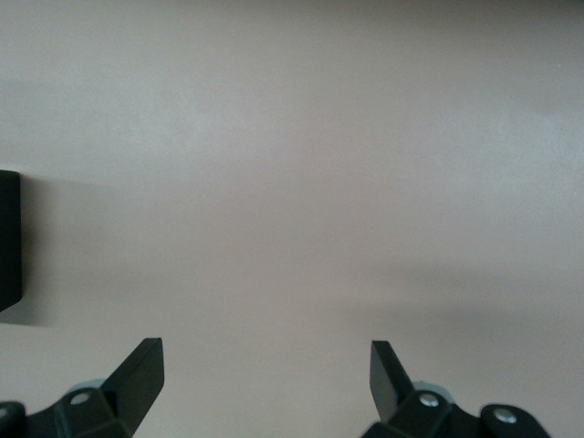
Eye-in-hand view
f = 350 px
what is distance of point (259,250) to the camera
=> 57.1 cm
Compute the norm of the vector from point (570,46) to the table @ (265,364).
=> 68.2 cm
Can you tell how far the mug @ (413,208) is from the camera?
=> No mug in view
